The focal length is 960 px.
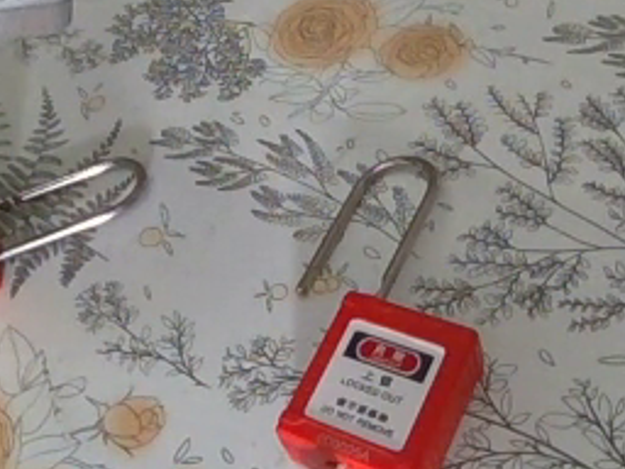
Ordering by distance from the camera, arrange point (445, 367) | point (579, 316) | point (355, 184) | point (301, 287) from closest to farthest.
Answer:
point (445, 367), point (579, 316), point (301, 287), point (355, 184)

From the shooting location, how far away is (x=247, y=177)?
0.323 meters

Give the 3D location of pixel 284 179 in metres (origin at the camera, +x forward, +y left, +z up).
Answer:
(0.319, 0.010, 0.019)

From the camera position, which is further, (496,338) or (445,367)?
(496,338)

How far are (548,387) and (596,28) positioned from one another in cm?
13.3

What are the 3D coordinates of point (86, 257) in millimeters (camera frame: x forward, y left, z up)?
(320, 76, -8)

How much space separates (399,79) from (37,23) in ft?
0.426

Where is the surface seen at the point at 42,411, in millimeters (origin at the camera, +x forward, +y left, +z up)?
(290, 82, -53)

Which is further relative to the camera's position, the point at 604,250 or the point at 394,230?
the point at 394,230

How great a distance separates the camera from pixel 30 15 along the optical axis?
0.836 ft

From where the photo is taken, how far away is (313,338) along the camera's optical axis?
283mm

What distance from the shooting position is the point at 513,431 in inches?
10.04

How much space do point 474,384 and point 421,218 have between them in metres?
0.056

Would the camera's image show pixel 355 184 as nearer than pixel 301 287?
No

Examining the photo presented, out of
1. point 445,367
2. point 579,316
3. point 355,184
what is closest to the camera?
point 445,367

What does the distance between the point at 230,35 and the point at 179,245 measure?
0.097 meters

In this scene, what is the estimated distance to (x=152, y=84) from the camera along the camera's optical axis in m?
0.361

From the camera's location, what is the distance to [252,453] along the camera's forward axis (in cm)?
26.8

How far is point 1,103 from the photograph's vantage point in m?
0.375

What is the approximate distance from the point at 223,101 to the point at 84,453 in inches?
5.33

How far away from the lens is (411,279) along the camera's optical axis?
0.287 m

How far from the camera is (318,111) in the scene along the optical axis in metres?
0.333

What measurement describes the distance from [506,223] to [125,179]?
133 millimetres
